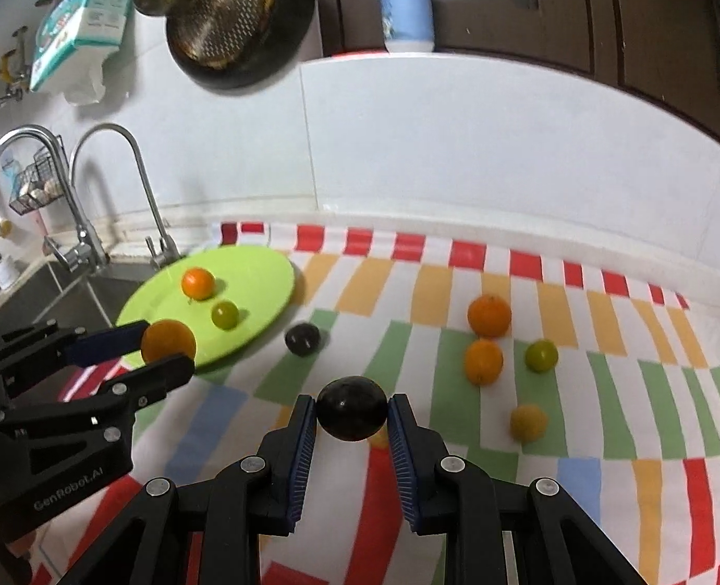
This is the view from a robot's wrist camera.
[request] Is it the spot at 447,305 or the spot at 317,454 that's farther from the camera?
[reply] The farther one is the spot at 447,305.
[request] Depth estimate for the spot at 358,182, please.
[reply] It's 40.1 cm away.
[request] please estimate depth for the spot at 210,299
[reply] 34.5 cm, roughly.
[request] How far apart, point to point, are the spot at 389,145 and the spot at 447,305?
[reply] ~20.3 cm
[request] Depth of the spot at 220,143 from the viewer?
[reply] Around 41.0 cm.
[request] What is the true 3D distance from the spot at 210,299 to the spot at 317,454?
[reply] ~23.3 cm
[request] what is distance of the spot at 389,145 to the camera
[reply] About 36.1 cm.
